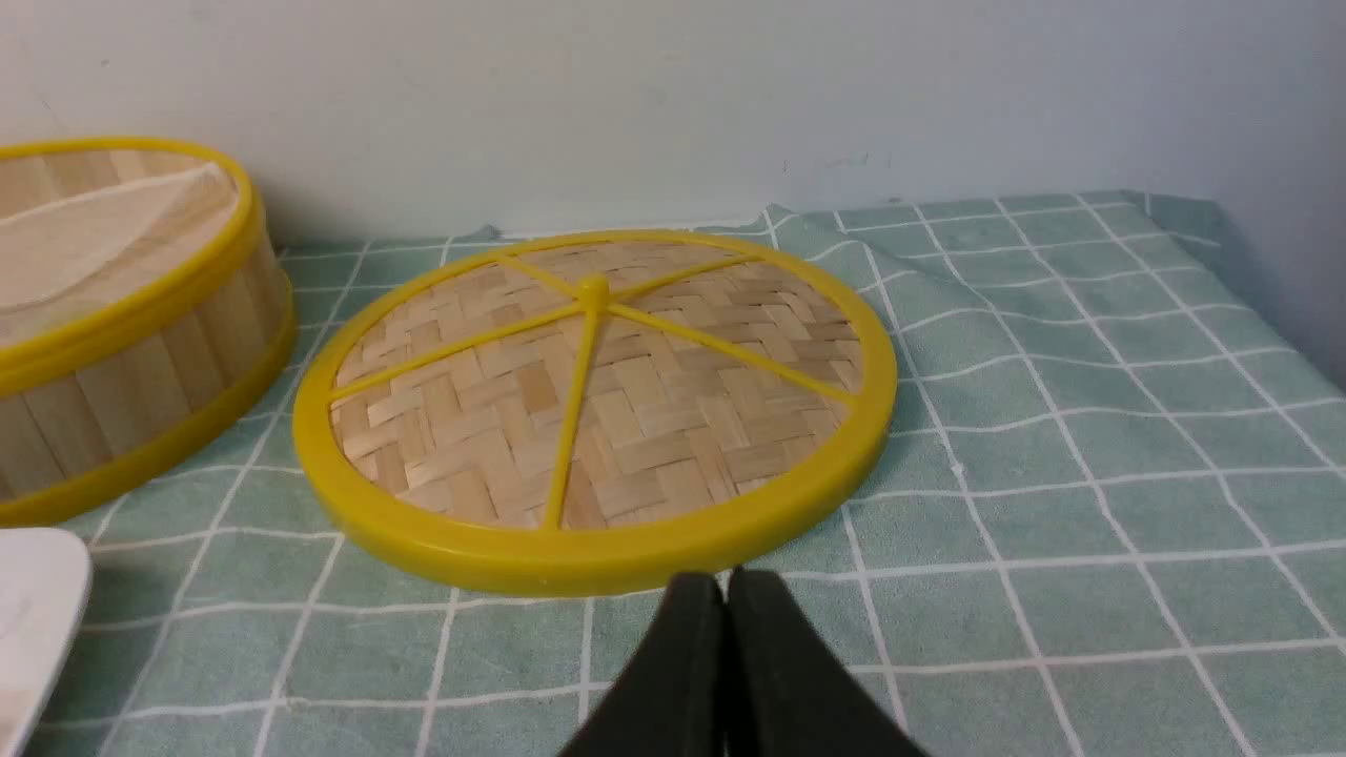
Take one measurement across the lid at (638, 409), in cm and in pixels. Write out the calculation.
Real span ≈ 24.0 cm
Edge pixels: (295, 444), (897, 384)
Span in pixels = sqrt((897 - 295)^2 + (444 - 384)^2) = 605 px
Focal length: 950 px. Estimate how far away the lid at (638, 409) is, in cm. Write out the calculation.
Distance = focal length * real span / span in pixels = 950 * 24.0 / 605 = 37.7 cm
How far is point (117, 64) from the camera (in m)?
0.494
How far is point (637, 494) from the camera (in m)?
0.336
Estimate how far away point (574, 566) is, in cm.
31.6
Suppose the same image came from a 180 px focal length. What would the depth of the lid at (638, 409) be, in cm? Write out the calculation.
Distance = focal length * real span / span in pixels = 180 * 24.0 / 605 = 7.1 cm
